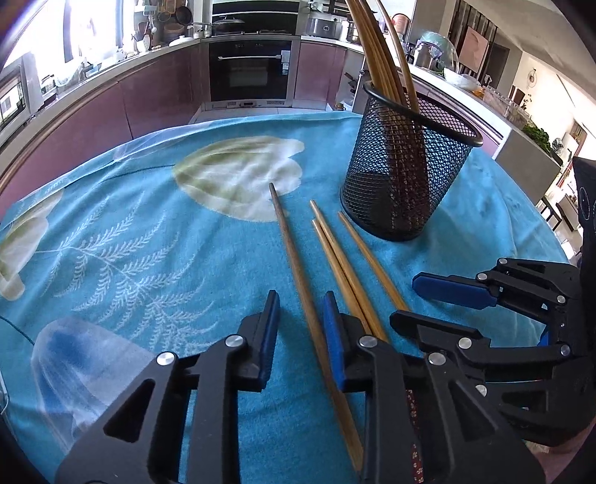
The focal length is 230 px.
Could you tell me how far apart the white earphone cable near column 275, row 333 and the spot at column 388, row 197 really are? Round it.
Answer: No white earphone cable visible.
Depth reading at the tabletop near column 130, row 231? Round it.
Answer: Approx. 14 cm.
Which one is more in the foreground, the spot at column 262, row 127 or the spot at column 174, row 309?
Answer: The spot at column 174, row 309.
Which of the spot at column 293, row 189 and the spot at column 317, row 437 is the camera farther from?
Answer: The spot at column 293, row 189.
